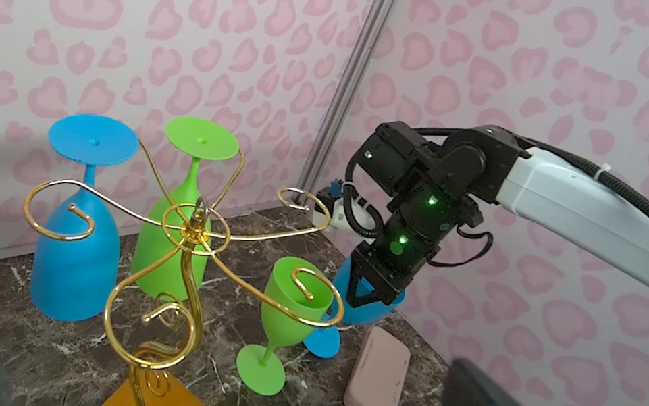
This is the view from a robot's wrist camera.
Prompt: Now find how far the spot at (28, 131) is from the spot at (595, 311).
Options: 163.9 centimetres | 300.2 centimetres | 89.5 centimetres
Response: 89.5 centimetres

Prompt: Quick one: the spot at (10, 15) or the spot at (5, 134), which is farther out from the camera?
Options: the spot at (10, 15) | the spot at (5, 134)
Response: the spot at (5, 134)

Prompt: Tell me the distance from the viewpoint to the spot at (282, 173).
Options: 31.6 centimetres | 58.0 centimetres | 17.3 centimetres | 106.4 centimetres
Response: 106.4 centimetres

